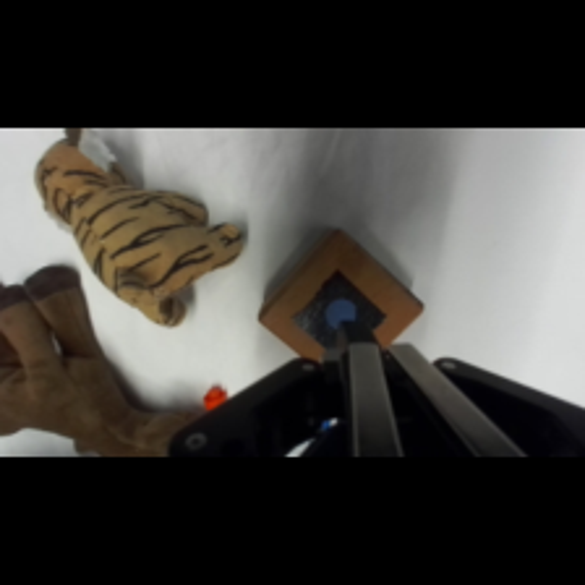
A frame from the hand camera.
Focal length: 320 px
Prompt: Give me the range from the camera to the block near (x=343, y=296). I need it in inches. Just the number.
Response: 8.8

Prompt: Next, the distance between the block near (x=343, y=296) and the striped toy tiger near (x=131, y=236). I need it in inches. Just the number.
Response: 5.5

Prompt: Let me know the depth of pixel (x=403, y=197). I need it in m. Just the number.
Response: 0.245

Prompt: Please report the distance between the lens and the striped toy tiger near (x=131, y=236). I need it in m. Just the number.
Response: 0.182

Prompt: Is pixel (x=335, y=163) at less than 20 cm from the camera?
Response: no

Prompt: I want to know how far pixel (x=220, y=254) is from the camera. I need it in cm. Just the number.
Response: 20.9

